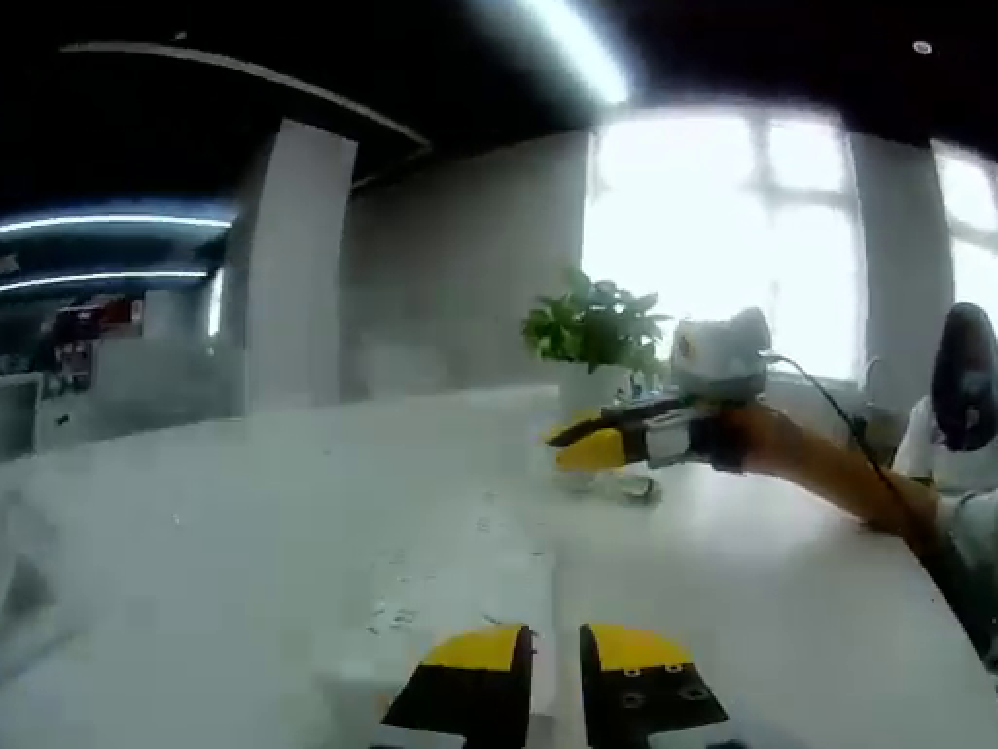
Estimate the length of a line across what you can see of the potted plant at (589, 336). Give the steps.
Physical size: about 30.1 cm
Endpoints: (545, 359), (654, 304)
Size in the image = sqrt((654 - 545)^2 + (359 - 304)^2) = 122 px
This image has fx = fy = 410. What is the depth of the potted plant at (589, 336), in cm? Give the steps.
Depth = focal length * physical size / size in the image = 410 * 30.1 / 122 = 101.2 cm
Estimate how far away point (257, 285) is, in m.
2.075
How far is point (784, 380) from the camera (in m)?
1.970
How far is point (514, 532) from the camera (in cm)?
32.0
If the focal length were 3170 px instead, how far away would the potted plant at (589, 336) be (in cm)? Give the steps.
Depth = focal length * physical size / size in the image = 3170 * 30.1 / 122 = 782.1 cm
